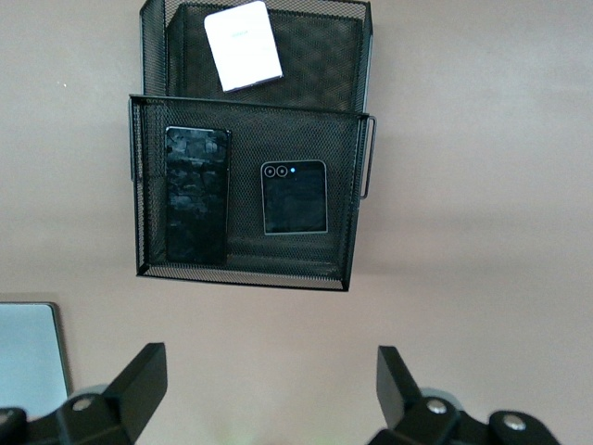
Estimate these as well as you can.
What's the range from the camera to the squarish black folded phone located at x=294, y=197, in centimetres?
39.7 cm
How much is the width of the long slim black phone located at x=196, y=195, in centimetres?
7.1 cm
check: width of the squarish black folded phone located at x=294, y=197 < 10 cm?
yes
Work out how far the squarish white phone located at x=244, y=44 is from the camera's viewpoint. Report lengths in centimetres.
44.8 cm
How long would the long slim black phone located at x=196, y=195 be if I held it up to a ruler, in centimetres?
15.9 cm
